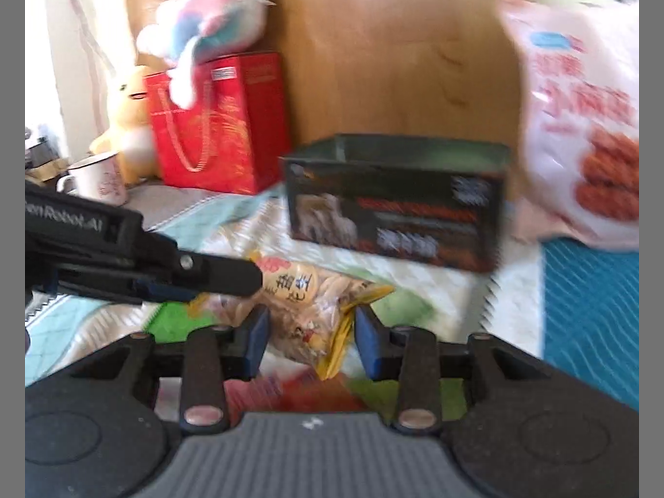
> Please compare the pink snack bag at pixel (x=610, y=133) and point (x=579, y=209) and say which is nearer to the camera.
pink snack bag at pixel (x=610, y=133)
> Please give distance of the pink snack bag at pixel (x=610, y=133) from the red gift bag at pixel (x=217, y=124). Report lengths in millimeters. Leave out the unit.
446
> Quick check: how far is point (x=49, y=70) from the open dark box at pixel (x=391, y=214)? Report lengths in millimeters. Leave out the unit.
876
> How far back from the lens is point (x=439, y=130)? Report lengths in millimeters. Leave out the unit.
433
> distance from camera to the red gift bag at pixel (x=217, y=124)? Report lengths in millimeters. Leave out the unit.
442
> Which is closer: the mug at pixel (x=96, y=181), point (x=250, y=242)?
point (x=250, y=242)
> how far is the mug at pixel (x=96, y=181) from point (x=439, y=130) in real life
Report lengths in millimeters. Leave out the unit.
490
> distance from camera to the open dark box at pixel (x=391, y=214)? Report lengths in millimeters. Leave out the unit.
266
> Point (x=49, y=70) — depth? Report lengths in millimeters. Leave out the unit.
582
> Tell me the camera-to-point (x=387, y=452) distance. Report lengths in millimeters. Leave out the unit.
50
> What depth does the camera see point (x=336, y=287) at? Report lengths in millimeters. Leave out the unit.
136
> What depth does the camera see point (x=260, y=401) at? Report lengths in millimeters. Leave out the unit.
162
